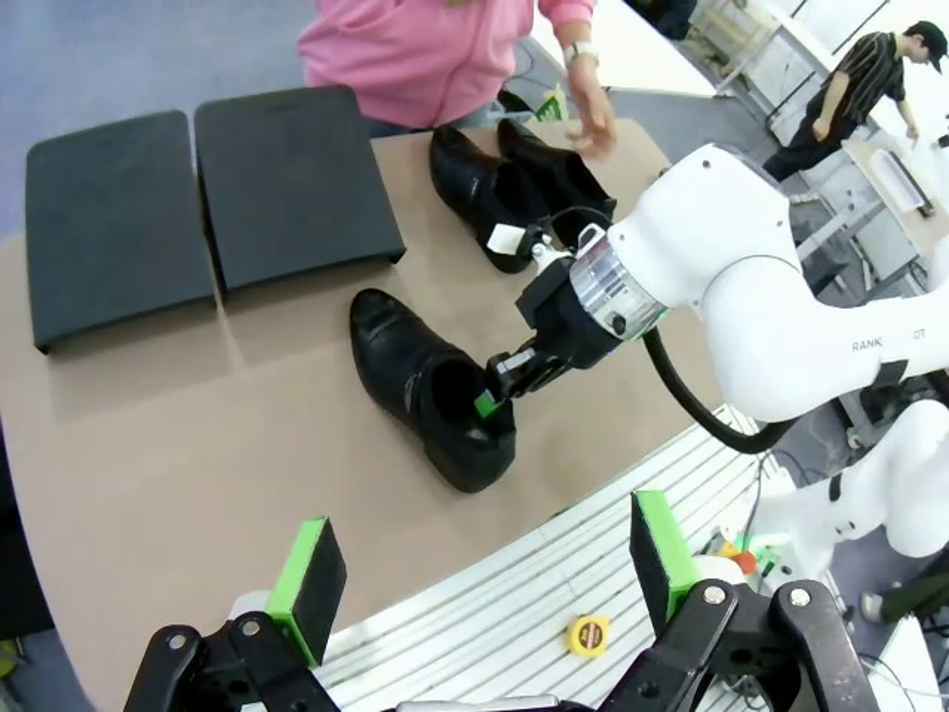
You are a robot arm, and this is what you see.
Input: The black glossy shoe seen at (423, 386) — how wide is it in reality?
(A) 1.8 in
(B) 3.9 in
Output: (B)
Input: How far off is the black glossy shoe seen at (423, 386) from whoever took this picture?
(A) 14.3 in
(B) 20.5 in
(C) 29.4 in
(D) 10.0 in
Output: (B)
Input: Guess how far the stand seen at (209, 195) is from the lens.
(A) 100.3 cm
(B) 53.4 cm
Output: (B)
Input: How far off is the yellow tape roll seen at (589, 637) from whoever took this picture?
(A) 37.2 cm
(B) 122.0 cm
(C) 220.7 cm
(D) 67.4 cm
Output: (D)
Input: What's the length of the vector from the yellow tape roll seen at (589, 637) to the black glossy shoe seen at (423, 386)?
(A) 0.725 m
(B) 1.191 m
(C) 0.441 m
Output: (C)
